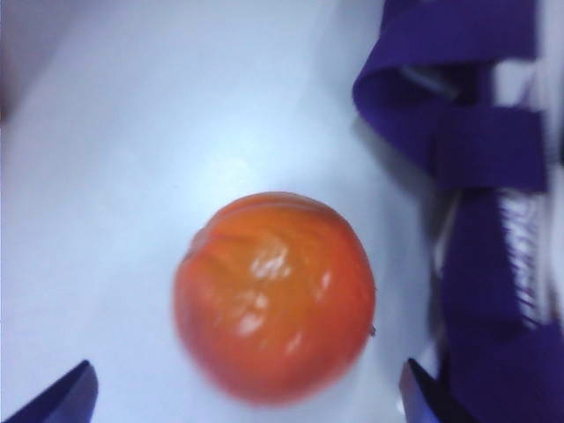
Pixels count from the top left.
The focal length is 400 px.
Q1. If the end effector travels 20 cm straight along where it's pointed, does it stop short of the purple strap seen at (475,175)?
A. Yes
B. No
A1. B. No

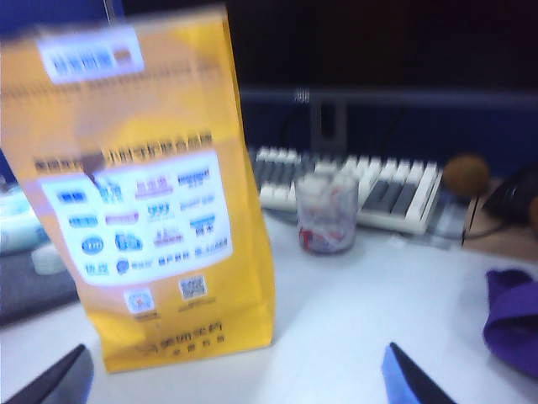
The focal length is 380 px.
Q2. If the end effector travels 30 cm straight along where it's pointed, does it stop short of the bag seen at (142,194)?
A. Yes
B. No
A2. B. No

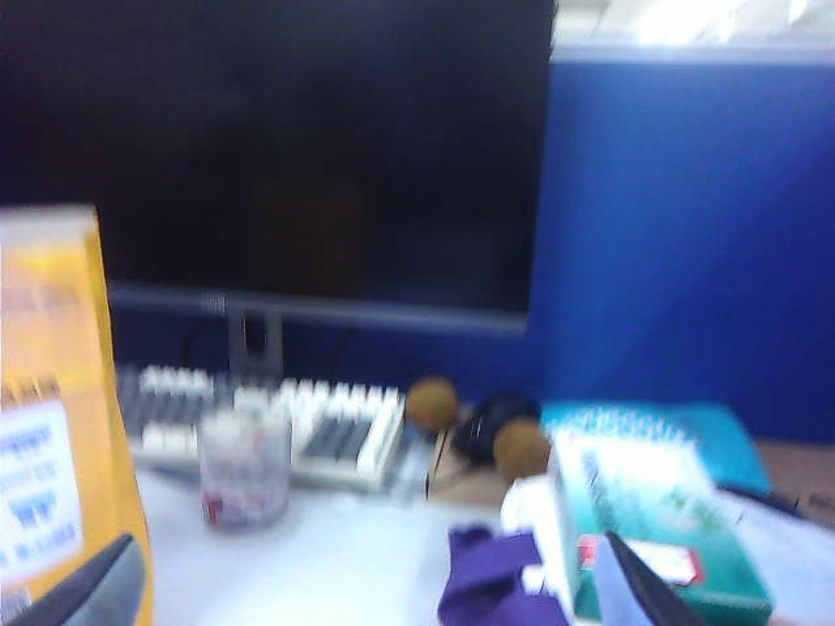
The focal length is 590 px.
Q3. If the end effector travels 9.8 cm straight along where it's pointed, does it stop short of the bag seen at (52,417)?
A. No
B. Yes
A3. B. Yes

